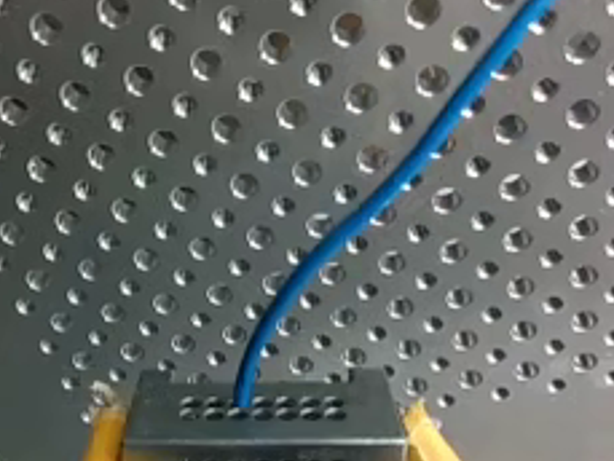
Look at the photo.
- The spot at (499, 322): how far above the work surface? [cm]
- 0.0 cm
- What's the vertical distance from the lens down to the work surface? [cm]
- 22.0 cm
